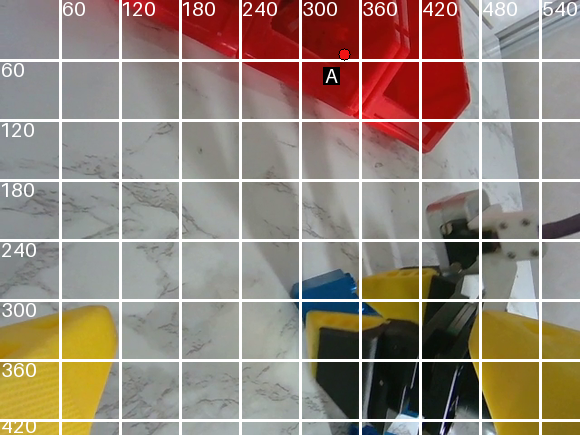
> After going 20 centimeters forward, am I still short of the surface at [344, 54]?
yes
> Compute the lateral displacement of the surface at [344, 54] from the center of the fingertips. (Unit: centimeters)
4.5 centimeters to the right
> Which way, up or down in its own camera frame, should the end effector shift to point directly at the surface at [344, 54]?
up
